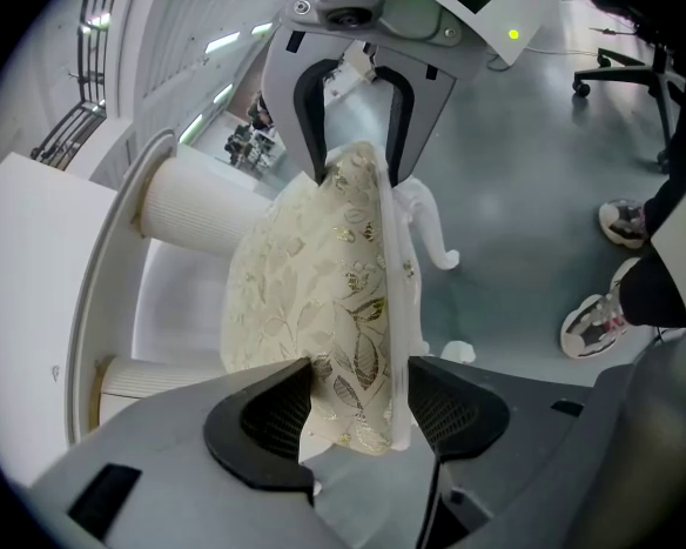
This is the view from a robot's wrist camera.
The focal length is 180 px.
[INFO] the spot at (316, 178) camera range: 11.0 cm
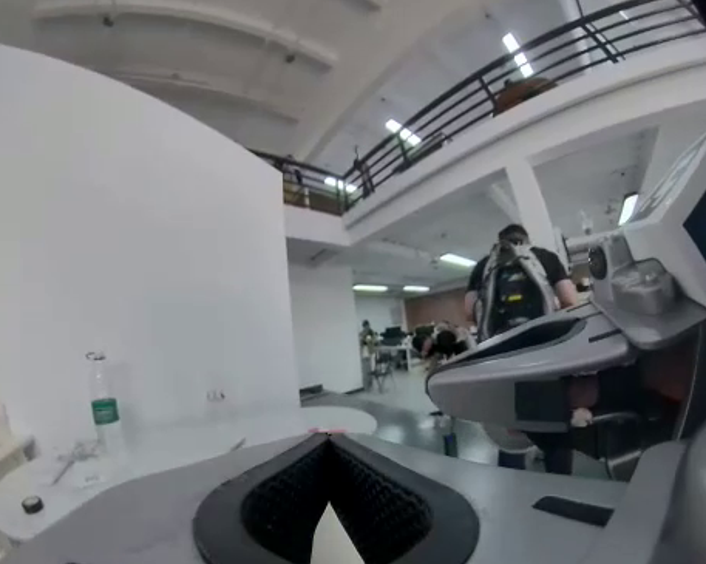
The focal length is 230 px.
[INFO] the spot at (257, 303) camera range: 99.3 cm
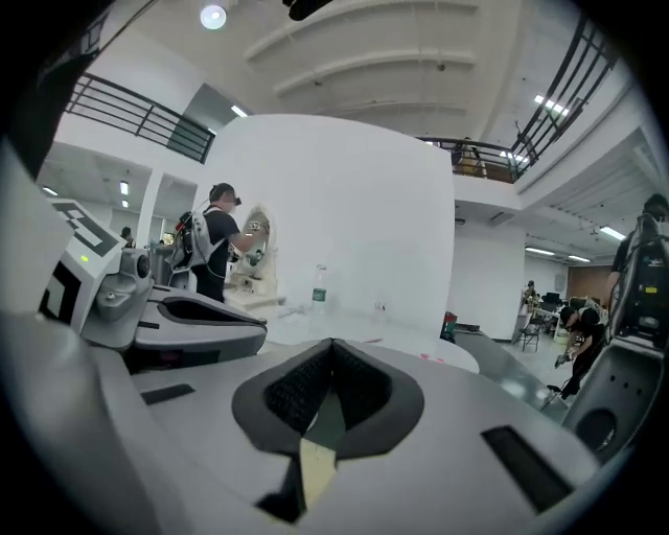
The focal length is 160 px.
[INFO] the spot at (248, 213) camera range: 153.7 cm
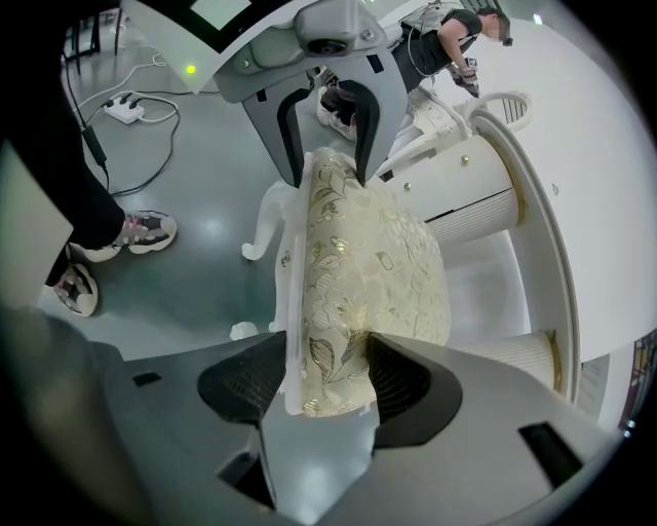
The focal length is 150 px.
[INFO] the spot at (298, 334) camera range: 8.7 cm
